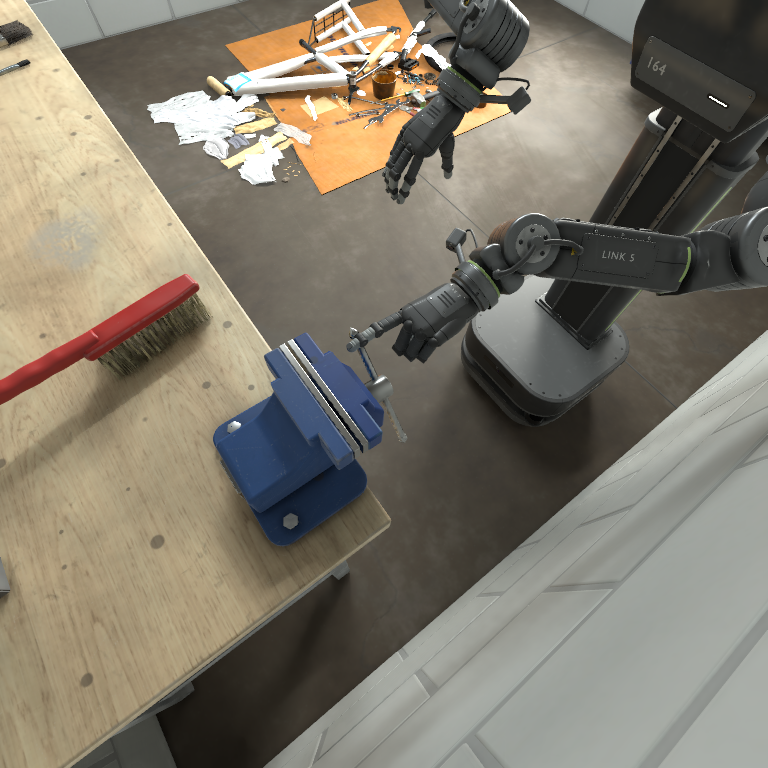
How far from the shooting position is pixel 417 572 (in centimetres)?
129.9

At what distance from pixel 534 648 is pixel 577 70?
329.5 cm

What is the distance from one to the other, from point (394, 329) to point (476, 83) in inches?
45.57

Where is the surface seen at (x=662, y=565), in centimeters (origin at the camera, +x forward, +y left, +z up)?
(43.6, -28.4, -18.5)

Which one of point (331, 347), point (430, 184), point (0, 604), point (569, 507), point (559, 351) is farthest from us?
point (430, 184)

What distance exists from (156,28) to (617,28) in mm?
2997

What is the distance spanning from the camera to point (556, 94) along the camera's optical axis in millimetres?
2524

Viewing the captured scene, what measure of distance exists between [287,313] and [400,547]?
98.8 cm

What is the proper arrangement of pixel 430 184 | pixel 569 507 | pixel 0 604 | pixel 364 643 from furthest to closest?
1. pixel 430 184
2. pixel 569 507
3. pixel 364 643
4. pixel 0 604

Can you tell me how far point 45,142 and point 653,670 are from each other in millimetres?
1131

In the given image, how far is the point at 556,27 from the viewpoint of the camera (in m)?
2.898

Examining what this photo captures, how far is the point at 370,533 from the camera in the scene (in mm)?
488

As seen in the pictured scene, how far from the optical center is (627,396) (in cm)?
160.9

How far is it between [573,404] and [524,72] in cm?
230.5

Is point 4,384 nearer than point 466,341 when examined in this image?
Yes

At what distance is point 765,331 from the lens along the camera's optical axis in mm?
1777

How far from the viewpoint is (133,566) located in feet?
1.516

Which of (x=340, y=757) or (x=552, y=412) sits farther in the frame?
(x=552, y=412)

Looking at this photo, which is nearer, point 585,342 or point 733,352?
point 585,342

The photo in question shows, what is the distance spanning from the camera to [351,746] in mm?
664

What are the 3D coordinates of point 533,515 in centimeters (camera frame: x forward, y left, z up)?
(139.2, -48.7, -42.9)

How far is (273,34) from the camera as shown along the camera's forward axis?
2.694 metres

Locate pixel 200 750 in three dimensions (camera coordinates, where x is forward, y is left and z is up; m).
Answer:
(1.087, 0.467, -0.933)
